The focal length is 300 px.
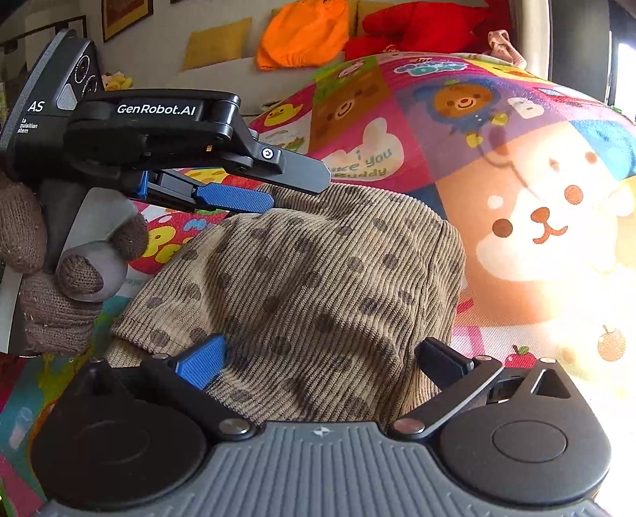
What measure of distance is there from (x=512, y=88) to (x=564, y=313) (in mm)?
323

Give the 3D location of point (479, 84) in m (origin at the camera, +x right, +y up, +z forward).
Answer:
(0.230, 0.272, 0.324)

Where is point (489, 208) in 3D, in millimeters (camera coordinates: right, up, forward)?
(178, 66, 274)

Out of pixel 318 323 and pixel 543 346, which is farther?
pixel 543 346

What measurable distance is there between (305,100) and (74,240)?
2.462ft

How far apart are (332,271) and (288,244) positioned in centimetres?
3.4

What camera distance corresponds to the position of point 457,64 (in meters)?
0.422

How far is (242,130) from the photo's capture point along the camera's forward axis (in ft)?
0.361

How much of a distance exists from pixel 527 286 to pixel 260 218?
0.754ft

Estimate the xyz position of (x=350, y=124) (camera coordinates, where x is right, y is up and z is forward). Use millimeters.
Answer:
(51, 261, 484)

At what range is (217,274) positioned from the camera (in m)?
0.175

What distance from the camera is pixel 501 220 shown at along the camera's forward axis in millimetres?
261

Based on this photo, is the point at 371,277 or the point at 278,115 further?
the point at 278,115

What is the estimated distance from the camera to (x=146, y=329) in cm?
13.5

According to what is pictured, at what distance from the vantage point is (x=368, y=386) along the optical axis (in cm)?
13.9

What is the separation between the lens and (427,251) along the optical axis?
183mm

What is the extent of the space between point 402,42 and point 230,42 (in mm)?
908

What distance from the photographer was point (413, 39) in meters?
0.633

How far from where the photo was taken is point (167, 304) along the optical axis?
0.495 ft

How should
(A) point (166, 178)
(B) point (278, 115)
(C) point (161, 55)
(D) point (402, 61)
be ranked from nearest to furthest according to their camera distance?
1. (A) point (166, 178)
2. (D) point (402, 61)
3. (B) point (278, 115)
4. (C) point (161, 55)

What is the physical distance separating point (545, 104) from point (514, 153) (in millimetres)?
104

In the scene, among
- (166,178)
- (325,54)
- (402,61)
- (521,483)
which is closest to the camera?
(521,483)

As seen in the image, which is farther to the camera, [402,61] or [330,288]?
[402,61]
